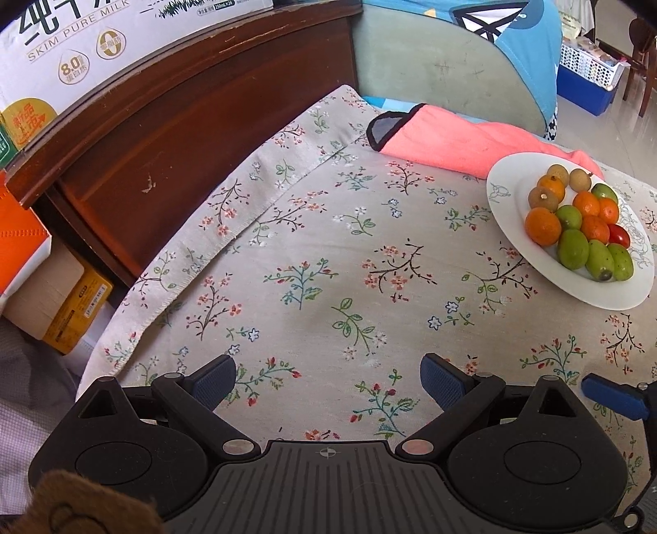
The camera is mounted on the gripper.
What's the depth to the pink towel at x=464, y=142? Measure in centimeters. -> 28.3 centimeters.
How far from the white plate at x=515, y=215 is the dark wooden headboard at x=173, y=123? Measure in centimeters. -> 31.0 centimeters.
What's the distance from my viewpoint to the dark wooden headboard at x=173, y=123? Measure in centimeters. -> 21.7 centimeters.
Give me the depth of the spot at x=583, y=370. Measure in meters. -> 0.157 meters.
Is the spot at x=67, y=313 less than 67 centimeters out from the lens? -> Yep.
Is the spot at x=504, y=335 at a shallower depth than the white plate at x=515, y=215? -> Yep.
